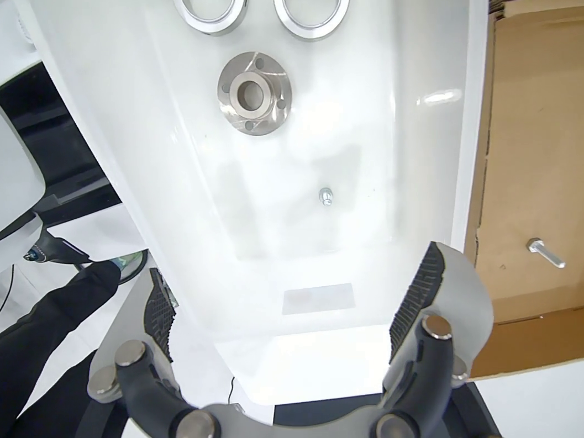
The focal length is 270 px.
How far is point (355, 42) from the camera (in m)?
0.181
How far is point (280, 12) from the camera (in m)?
0.168
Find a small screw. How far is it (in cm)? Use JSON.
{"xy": [327, 195], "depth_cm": 23.9}
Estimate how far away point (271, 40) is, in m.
0.183
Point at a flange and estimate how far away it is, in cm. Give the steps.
Pixel: (267, 112)
Edges: (219, 104), (290, 83)
Size in pixels = √((290 - 219)² + (104 - 83)²) = 74 px
Real size ≈ 5.5 cm
Distance from the camera = focal length × real size / size in pixels = 270 × 5.5 / 74 = 20.1 cm
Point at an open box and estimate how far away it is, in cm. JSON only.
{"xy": [538, 137], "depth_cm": 20.9}
